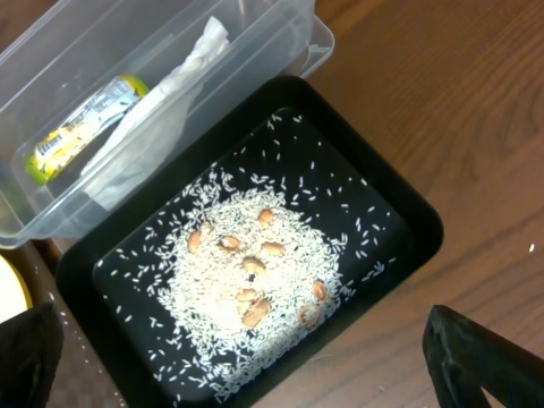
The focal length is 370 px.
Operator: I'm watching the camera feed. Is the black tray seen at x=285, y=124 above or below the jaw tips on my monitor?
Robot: above
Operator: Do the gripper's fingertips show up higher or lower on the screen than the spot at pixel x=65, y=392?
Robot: higher
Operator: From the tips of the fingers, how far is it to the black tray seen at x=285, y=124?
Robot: 10.5 in
